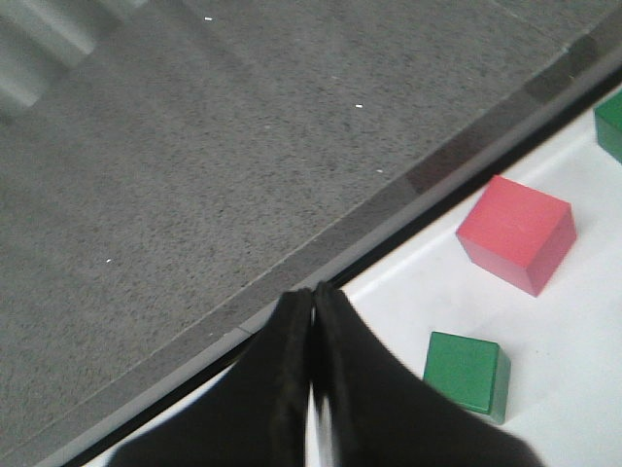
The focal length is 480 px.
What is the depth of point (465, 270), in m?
0.423
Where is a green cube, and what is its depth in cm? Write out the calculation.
Pixel: (467, 369)
Opposite edges: (425, 369), (507, 385)
Size in pixels = sqrt((507 - 425)^2 + (385 - 369)^2) = 84 px
Real size: about 6.1 cm
Distance = focal length * real size / size in pixels = 480 * 6.1 / 84 = 34.9 cm
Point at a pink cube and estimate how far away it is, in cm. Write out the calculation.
Pixel: (517, 233)
Opposite edges: (475, 204), (562, 258)
Size in pixels = sqrt((562 - 475)^2 + (258 - 204)^2) = 102 px
Real size: about 7.9 cm
Distance = focal length * real size / size in pixels = 480 * 7.9 / 102 = 37.2 cm
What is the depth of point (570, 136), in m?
0.434
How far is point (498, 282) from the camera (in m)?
0.405
